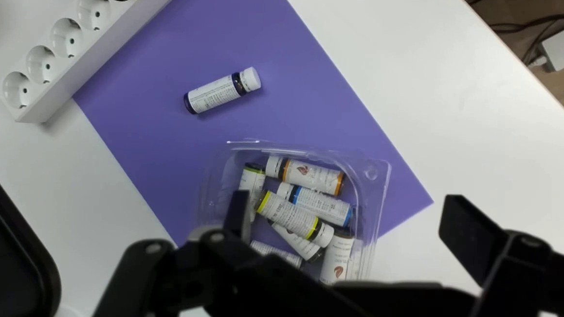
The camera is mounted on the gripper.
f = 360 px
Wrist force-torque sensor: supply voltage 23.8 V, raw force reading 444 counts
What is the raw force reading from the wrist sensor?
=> 444 counts
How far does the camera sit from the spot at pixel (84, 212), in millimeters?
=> 432 mm.
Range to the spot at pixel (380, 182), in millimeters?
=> Depth: 347 mm.
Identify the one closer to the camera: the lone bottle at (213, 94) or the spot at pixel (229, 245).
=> The spot at pixel (229, 245) is the nearer one.
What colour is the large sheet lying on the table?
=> Purple
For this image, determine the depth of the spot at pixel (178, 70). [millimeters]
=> About 386 mm from the camera.
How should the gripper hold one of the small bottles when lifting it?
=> Gently, around its middle
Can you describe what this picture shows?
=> A robot's gripper is above a white table with a purple sheet, where a clear plastic container holds several small labelled bottles, another bottle lies outside it, and a white power strip is in the corner.
